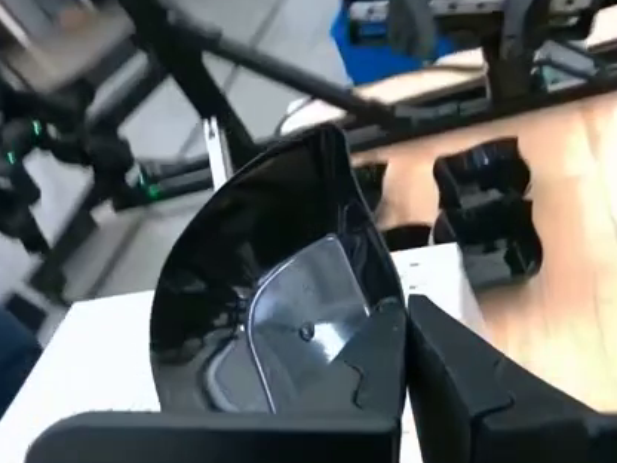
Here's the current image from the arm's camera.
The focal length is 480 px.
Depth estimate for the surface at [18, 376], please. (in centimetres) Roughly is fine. 73
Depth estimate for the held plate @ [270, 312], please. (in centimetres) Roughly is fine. 13
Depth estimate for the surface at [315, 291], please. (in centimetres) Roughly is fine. 13
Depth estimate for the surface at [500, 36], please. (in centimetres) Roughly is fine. 35
